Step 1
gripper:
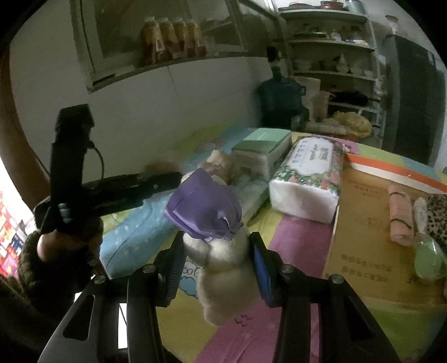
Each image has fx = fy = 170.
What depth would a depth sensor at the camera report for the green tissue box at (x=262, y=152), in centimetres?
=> roughly 22.3 cm
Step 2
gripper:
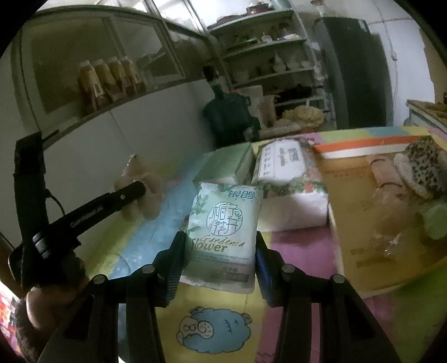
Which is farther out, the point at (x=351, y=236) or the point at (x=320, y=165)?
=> the point at (x=320, y=165)
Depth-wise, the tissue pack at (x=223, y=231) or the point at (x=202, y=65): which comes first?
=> the tissue pack at (x=223, y=231)
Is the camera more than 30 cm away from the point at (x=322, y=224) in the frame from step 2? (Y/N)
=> N
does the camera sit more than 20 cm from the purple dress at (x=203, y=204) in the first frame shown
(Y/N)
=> N
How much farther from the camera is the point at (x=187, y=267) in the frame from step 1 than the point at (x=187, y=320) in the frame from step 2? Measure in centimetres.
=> 4.8 cm
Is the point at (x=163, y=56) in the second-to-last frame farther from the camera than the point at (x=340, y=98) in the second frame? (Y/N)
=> N
